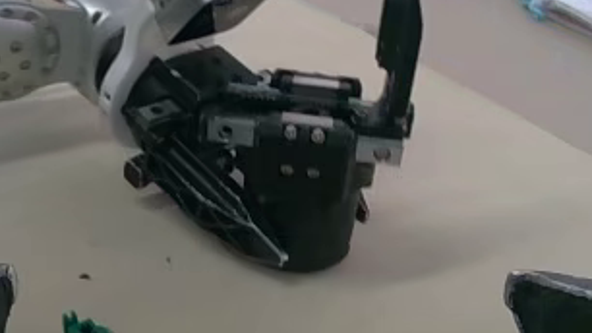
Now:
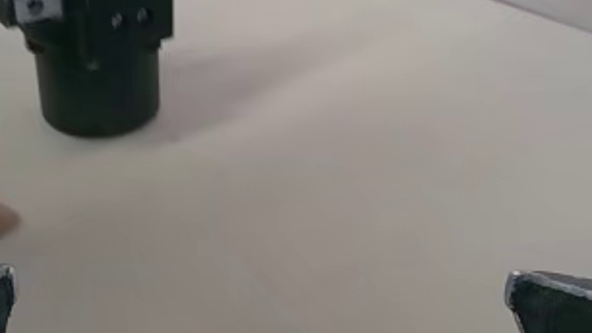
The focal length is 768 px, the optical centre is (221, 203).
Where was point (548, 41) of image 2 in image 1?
out of view
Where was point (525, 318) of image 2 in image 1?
on the gripper
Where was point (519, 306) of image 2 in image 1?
on the gripper
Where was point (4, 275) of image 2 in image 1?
on the gripper
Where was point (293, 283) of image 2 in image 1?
out of view
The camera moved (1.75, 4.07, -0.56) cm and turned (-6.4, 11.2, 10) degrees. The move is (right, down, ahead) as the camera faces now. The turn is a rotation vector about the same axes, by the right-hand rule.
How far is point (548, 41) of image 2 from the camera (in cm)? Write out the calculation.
Match in image 1: out of view, so can't triangulate
Depth by eye ≈ 35.8 cm
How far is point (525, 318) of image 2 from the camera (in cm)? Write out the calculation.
Match in image 1: it moves with the camera, so can't triangulate
Depth by eye ≈ 10.1 cm
